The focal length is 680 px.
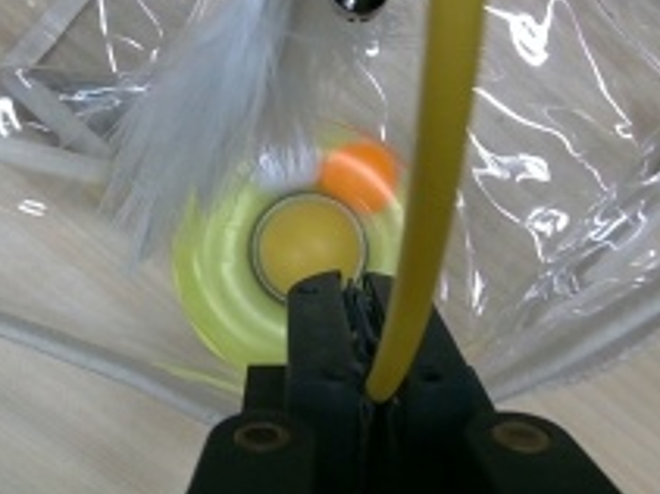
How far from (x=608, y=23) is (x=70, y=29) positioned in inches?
8.94

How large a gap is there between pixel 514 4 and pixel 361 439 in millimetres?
261

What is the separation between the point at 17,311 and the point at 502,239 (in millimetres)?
210

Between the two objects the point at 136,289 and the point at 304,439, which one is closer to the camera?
the point at 304,439

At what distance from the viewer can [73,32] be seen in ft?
0.896

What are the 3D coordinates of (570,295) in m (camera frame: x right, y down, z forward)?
(0.106, 0.022, 0.307)

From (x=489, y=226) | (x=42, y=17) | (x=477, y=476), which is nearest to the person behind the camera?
(x=477, y=476)

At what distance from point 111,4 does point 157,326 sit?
13.3cm

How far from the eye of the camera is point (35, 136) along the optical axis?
10.54 inches

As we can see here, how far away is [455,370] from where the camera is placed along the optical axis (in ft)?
0.272

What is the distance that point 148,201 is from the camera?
280 millimetres

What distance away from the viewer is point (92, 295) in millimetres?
281

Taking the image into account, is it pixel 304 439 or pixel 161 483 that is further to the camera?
pixel 161 483

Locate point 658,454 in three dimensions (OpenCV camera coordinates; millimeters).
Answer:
(153, 98, 321)

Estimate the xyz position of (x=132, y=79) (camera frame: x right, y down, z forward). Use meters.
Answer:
(-0.081, -0.068, 0.277)

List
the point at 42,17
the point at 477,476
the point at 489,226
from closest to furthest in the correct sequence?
the point at 477,476
the point at 42,17
the point at 489,226

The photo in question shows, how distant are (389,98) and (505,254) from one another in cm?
8.5

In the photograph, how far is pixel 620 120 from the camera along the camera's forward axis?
0.308 meters

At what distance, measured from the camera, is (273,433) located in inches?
2.94

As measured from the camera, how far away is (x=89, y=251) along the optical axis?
0.280 m

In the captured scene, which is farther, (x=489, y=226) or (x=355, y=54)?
(x=489, y=226)

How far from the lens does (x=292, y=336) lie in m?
0.095

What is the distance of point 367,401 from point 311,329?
0.017 metres
